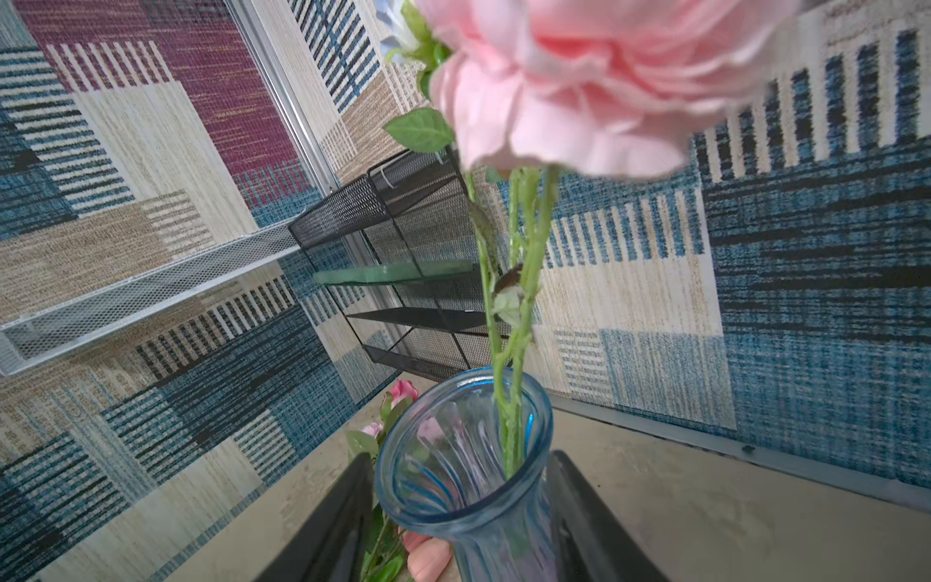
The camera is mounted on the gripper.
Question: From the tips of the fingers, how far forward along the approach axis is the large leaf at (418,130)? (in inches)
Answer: The large leaf at (418,130) is 7.4 in ahead.

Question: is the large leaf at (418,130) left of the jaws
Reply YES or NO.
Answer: YES

